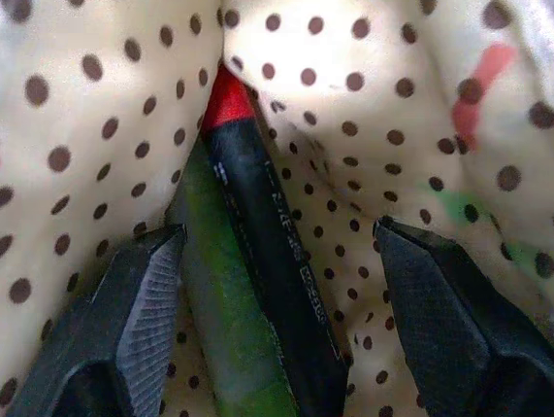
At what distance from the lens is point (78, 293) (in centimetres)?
7.6

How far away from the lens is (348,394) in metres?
0.113

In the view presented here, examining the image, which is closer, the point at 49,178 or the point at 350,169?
the point at 49,178

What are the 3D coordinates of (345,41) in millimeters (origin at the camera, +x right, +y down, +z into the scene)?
(15, -37, 84)

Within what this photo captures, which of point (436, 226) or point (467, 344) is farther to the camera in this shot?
point (436, 226)

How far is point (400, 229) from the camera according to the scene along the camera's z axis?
0.098m

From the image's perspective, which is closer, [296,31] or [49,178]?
[49,178]

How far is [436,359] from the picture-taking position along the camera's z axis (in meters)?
0.074

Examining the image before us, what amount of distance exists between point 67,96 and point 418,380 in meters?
0.087

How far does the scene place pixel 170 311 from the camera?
0.087 m

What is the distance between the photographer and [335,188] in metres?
0.116

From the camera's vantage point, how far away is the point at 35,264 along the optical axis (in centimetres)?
6.5

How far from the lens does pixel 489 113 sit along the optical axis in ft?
0.204

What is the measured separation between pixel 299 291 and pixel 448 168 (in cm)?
5.3

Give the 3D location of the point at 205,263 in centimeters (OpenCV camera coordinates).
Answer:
(-2.2, 1.7, 11.5)

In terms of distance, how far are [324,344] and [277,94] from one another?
0.072 metres

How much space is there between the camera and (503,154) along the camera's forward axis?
0.063 m

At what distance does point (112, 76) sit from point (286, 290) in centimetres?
7.2

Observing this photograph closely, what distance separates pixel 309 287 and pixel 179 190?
0.048 m

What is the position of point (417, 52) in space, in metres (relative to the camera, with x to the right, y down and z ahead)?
(0.027, -0.030, 0.075)
